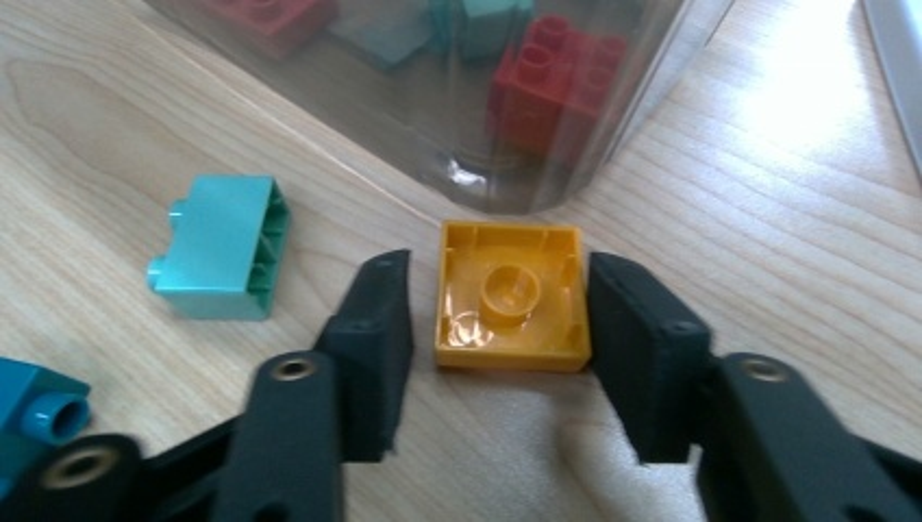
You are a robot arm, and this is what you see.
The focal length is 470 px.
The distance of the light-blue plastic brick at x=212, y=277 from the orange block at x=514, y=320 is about 64 mm.
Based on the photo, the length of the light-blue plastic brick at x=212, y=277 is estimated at 34 mm.
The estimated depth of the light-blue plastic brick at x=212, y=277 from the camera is 100 mm.
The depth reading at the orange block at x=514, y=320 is 88 mm.
